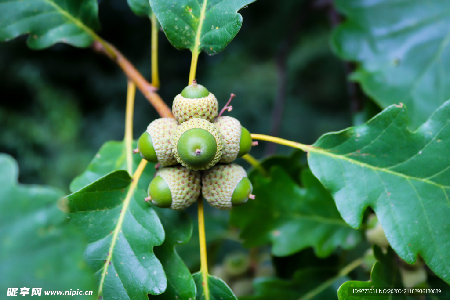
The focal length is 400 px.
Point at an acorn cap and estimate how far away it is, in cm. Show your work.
Location: (197, 144)
Opposite edges: (183, 123), (212, 166)
Size in the image = √((212 - 183)² + (166 - 123)²) = 52 px
Actual size ≈ 1.7 cm
Depth = focal length · actual size / size in the image = 400 · 1.7 / 52 = 13.1 cm
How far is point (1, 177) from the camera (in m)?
0.110
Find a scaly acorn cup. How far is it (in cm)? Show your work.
Location: (174, 187)
Opposite edges: (145, 198), (200, 182)
Size in the image = √((200 - 145)² + (198 - 182)²) = 57 px
Actual size ≈ 2.1 cm
Depth = focal length · actual size / size in the image = 400 · 2.1 / 57 = 14.7 cm
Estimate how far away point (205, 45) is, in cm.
15.9
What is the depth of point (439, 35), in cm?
23.0
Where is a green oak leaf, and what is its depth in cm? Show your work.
Location: (292, 216)
Opposite edges: (233, 208), (360, 234)
Size in the image = √((360 - 233)² + (234 - 208)²) = 130 px
Actual size ≈ 6.4 cm
Depth = focal length · actual size / size in the image = 400 · 6.4 / 130 = 19.7 cm
